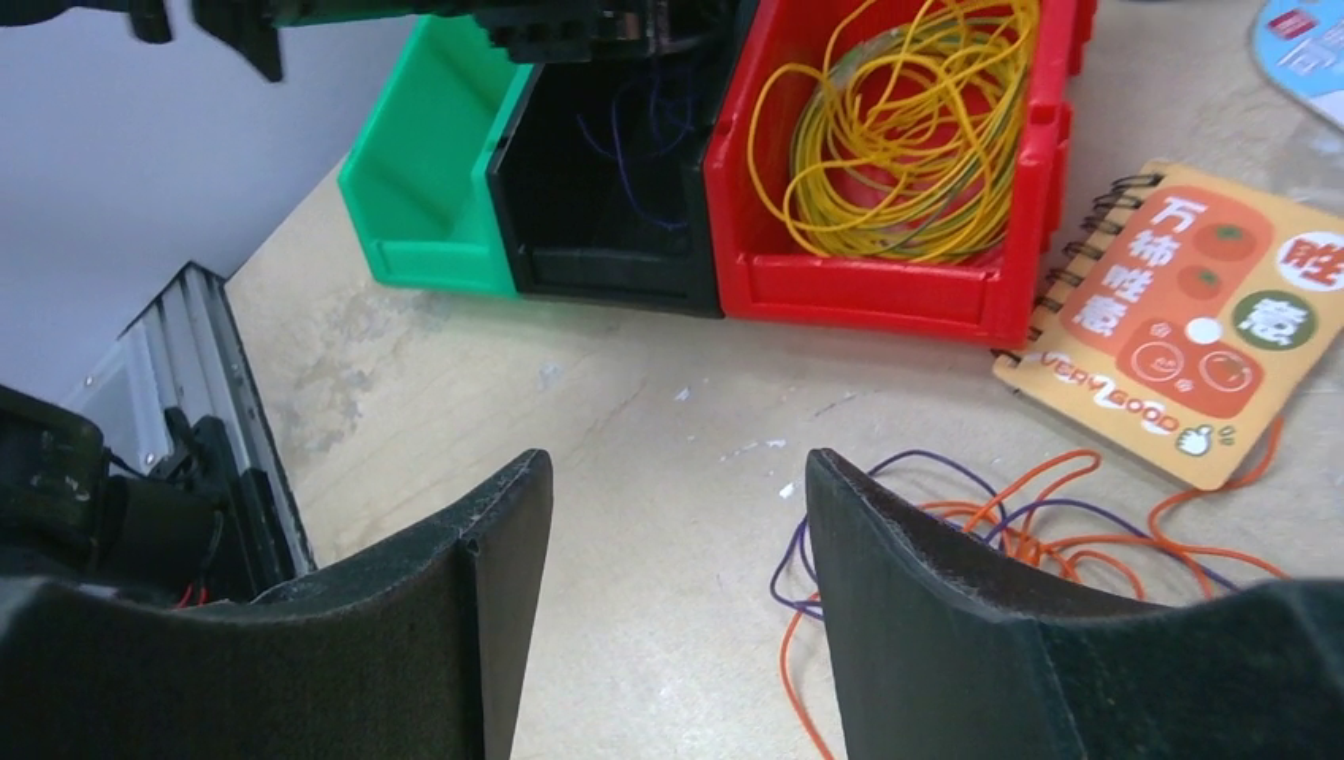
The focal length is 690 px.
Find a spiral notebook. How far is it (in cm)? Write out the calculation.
Pixel: (1187, 320)
Edge pixels: (1105, 436), (1264, 194)
Size in pixels = √((1264 − 1105)² + (436 − 194)²) = 290 px
True size ≈ 10.4 cm
Depth = focal length × true size ÷ size in pixels = 690 × 10.4 ÷ 290 = 24.7 cm
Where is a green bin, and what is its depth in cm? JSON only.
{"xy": [412, 174], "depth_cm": 41.7}
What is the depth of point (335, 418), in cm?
44.1
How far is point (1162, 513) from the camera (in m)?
0.226
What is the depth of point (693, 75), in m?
0.356
